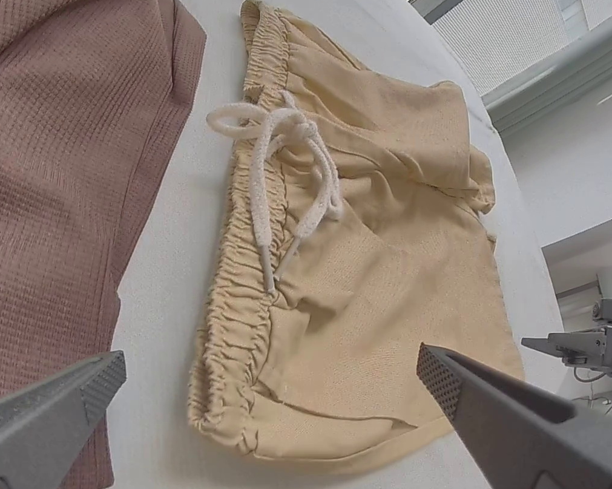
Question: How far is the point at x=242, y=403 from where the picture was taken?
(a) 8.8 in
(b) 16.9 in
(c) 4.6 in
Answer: c

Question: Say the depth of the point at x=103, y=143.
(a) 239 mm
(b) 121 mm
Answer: b

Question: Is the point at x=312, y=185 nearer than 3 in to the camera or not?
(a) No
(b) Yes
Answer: a

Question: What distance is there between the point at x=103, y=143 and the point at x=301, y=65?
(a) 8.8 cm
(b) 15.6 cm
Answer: b

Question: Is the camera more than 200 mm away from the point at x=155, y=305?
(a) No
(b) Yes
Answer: a

